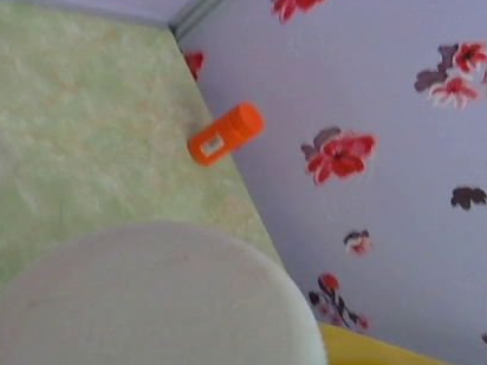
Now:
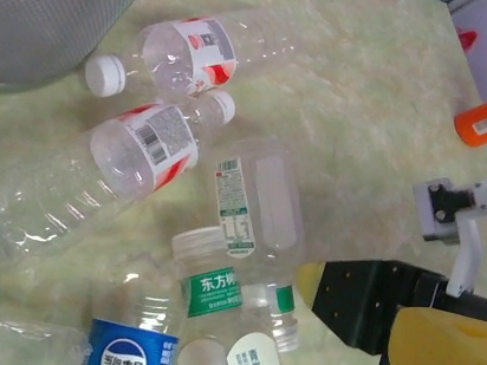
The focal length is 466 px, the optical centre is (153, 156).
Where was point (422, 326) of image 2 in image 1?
moved
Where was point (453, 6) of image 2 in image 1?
[180, 31]
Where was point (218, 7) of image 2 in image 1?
out of view
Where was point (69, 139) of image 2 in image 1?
out of view
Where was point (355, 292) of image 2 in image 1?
out of view
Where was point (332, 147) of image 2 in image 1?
[58, 211]
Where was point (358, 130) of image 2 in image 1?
[87, 184]
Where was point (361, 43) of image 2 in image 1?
[83, 91]
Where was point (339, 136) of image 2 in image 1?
[66, 197]
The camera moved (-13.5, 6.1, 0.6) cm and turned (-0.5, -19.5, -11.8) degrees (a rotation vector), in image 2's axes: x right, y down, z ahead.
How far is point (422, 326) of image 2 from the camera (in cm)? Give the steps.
In image 1: it moved, so can't triangulate
Depth by eye ≈ 8.3 cm
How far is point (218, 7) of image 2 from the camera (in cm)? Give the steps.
In image 1: out of view, so can't triangulate
Depth by eye ≈ 50.2 cm
